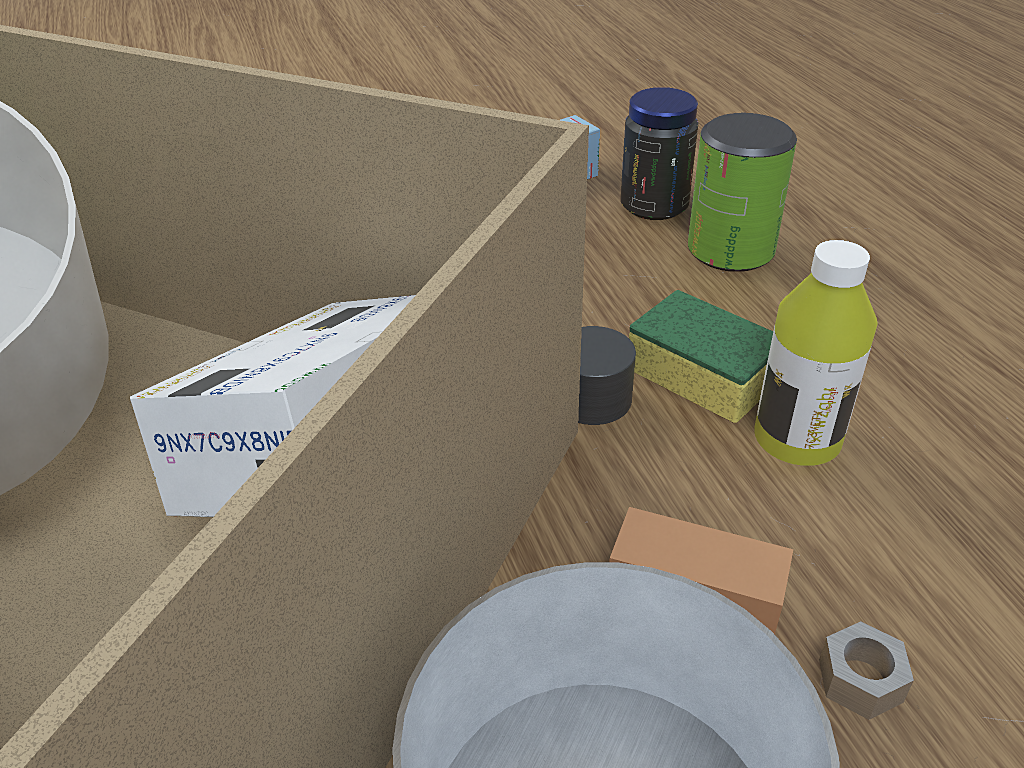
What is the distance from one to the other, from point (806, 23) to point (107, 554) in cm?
108.2

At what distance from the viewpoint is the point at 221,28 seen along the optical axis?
1251 millimetres

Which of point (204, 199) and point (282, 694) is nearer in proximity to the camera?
point (282, 694)

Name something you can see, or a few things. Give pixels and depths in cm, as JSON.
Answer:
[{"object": "jar", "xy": [659, 153], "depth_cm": 79.7}, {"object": "sponge", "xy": [702, 354], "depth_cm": 63.0}]

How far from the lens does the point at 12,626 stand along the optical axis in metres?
0.516

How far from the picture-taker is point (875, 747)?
0.456 m

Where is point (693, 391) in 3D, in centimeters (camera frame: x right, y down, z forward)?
(12.5, 0.5, 64.5)

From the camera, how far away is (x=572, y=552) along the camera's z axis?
552 millimetres

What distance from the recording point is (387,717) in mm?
438

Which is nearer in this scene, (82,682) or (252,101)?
(82,682)

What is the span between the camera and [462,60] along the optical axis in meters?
1.148

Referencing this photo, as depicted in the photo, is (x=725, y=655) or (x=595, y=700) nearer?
(x=725, y=655)

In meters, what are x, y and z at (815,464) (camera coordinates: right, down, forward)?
(0.196, 0.052, 0.603)

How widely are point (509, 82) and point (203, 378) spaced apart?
0.740 m

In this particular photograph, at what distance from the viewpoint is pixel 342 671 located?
37.8cm

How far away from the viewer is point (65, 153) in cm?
66.5

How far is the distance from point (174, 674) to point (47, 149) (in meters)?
0.301

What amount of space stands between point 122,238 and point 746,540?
49.8cm
